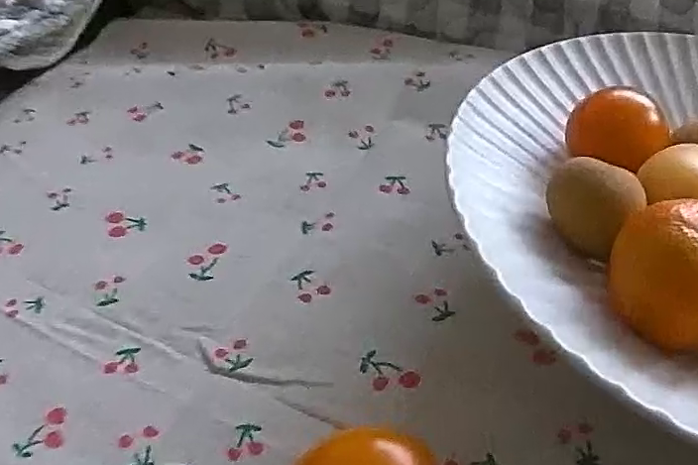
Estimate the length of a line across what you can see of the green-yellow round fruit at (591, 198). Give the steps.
Actual size ≈ 2.5 cm
Edges: (563, 238), (616, 165)
Size in pixels = √((616 − 563)² + (238 − 165)²) = 90 px
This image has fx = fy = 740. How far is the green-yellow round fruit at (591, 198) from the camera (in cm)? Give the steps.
Depth = focal length × actual size / size in pixels = 740 × 2.5 / 90 = 20.6 cm
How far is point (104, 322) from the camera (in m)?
0.219
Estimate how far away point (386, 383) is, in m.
0.203
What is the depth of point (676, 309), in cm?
16.4
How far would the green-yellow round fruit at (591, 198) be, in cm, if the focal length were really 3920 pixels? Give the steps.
Depth = focal length × actual size / size in pixels = 3920 × 2.5 / 90 = 108.9 cm
